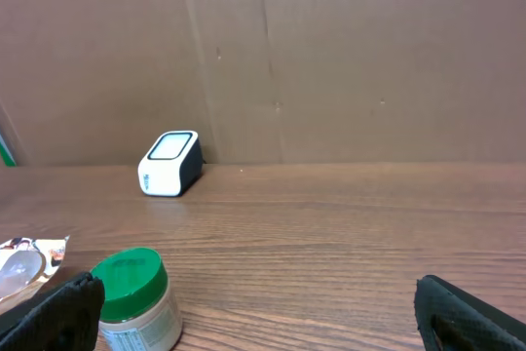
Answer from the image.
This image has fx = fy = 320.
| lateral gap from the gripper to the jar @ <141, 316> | left 102 mm |
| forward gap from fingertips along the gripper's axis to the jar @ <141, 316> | 114 mm |
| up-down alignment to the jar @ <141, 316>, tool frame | down 143 mm |
